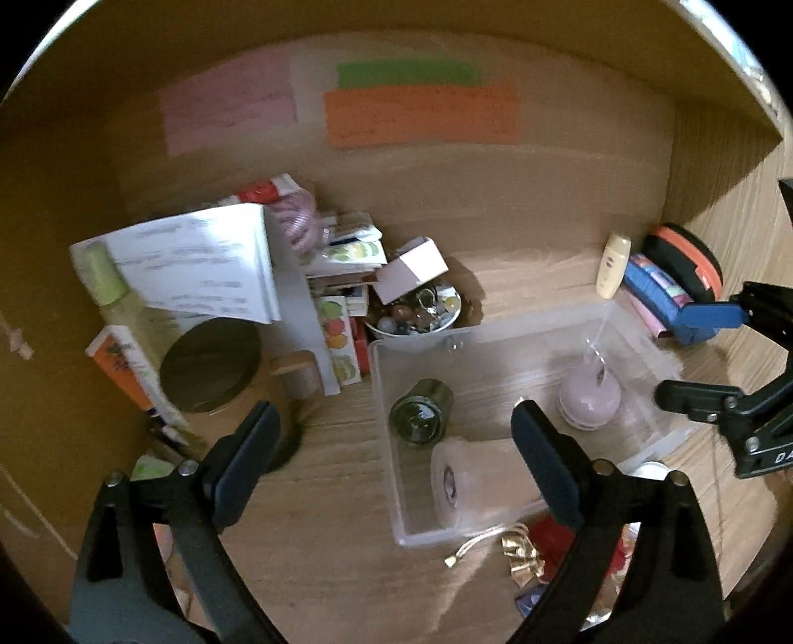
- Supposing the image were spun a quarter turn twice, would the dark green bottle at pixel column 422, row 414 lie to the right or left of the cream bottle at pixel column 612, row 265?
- Right
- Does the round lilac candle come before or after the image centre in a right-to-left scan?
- Before
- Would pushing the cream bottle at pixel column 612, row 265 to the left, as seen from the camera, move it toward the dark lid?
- Yes
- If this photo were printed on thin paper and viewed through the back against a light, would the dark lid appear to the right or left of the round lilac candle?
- Right
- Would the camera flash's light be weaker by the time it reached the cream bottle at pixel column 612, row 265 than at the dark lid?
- Yes
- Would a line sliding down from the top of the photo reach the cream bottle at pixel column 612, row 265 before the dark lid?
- Yes
